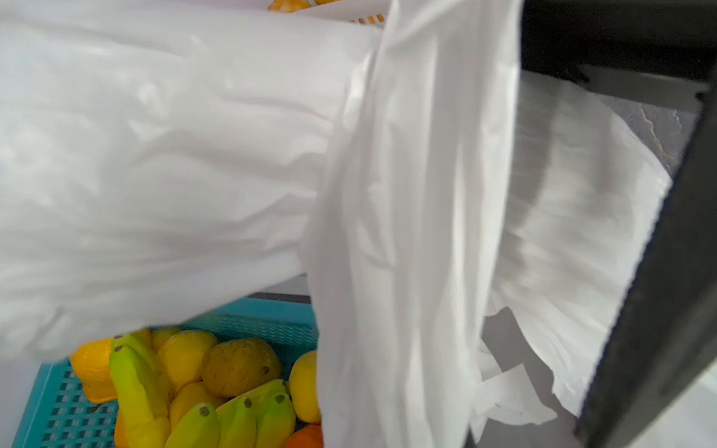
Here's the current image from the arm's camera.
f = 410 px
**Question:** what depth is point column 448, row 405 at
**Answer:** 0.073 metres

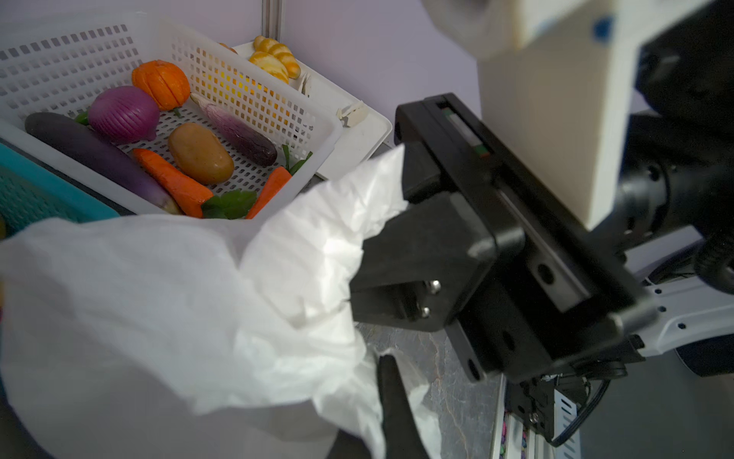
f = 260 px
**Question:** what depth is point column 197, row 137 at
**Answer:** 0.341 metres

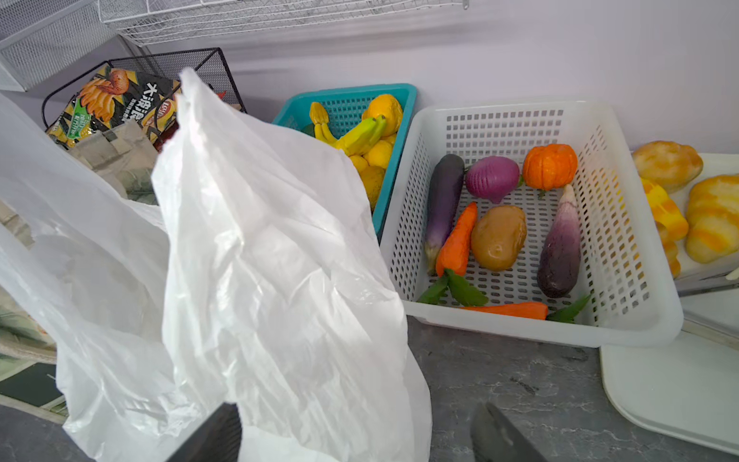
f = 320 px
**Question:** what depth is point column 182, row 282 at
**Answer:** 0.120 metres

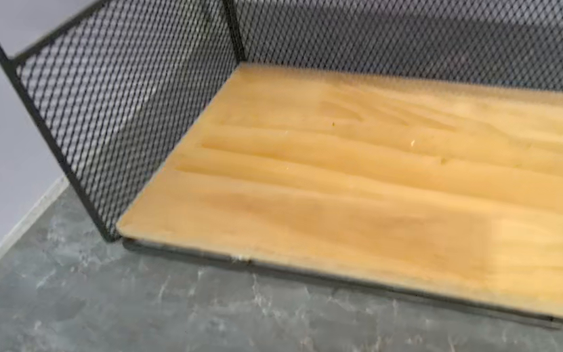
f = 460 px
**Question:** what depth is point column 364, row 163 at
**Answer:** 0.253 metres

